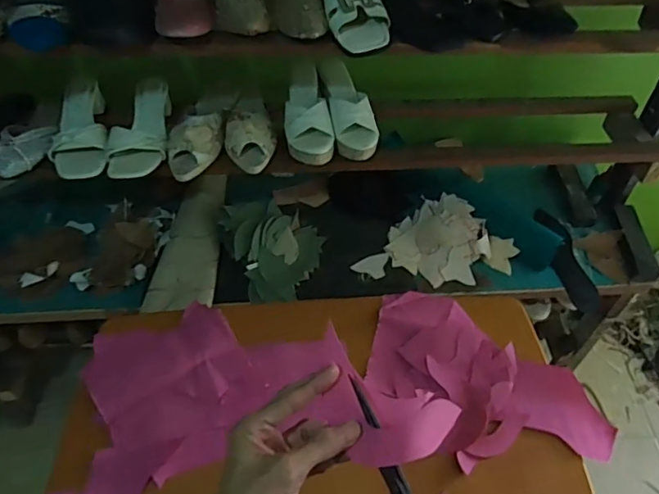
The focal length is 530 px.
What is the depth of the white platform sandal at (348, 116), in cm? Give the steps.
Opposite edges: (337, 59), (363, 161)
Actual size ≈ 19.5 cm
Size in pixels = √((363 − 337)² + (161 − 59)²) = 105 px
Distance = focal length × actual size / size in pixels = 530 × 19.5 / 105 = 98.4 cm
